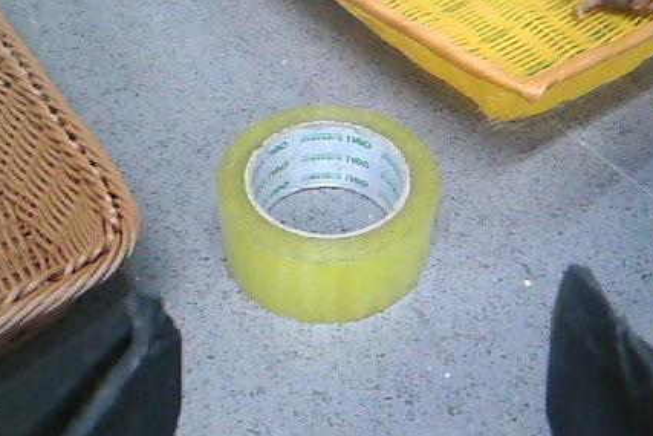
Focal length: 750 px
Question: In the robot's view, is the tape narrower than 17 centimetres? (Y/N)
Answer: Y

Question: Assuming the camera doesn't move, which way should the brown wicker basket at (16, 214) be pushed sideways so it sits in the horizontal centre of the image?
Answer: right

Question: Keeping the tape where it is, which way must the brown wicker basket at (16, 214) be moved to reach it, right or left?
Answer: right

